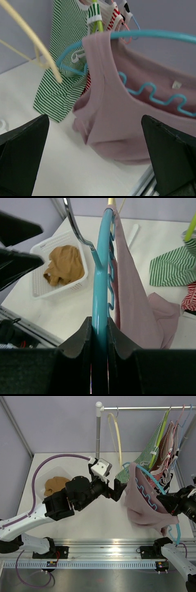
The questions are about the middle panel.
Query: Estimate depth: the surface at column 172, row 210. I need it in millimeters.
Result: 709 mm
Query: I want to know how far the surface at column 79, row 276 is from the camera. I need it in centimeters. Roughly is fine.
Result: 74 cm
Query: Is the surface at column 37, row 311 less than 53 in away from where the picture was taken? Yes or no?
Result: yes
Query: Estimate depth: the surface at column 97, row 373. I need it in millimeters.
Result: 103 mm
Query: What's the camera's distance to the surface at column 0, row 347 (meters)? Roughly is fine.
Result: 0.72 m
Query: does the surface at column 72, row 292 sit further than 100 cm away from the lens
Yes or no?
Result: no
